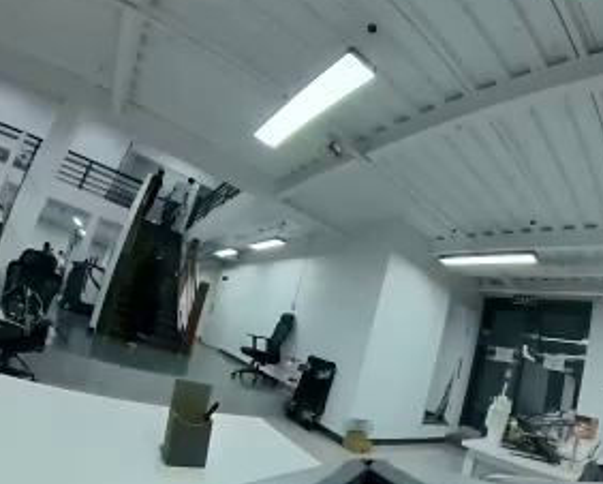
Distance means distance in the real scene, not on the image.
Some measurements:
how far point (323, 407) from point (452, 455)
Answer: Roughly 1.82 m.
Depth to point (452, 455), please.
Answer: Roughly 3.19 m.
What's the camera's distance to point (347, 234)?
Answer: Roughly 4.31 m.
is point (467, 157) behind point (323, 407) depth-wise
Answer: No.
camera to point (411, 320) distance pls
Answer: Roughly 3.69 m.
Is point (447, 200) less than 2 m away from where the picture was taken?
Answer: No.
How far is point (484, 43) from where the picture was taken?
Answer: Roughly 1.54 m.
